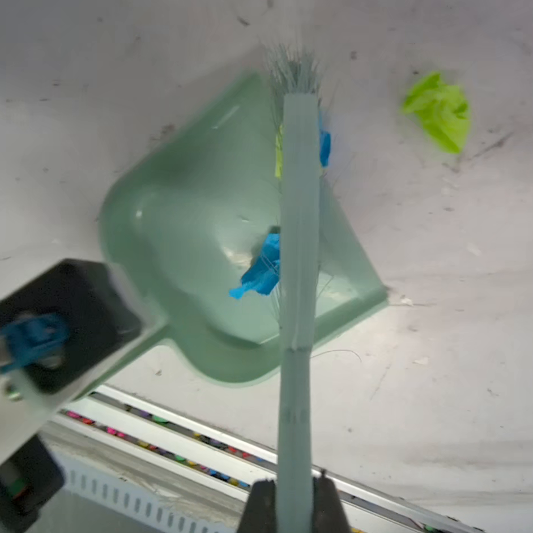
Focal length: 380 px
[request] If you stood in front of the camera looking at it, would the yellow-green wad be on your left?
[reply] yes
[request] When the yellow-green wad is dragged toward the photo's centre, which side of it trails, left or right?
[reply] right
